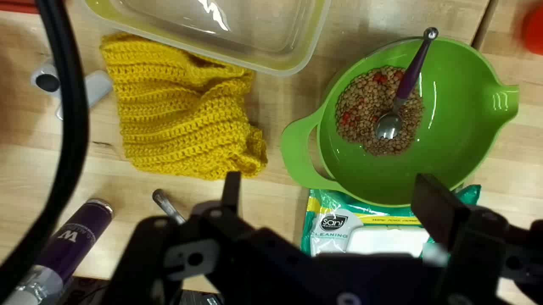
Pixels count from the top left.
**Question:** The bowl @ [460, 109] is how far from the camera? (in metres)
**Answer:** 0.358

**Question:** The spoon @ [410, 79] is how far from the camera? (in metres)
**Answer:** 0.315

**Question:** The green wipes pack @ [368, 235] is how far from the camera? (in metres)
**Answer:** 0.431

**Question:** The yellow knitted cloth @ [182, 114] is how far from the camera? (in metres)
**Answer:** 0.343

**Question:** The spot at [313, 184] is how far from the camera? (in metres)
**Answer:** 0.350

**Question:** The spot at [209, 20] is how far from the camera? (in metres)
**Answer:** 0.360

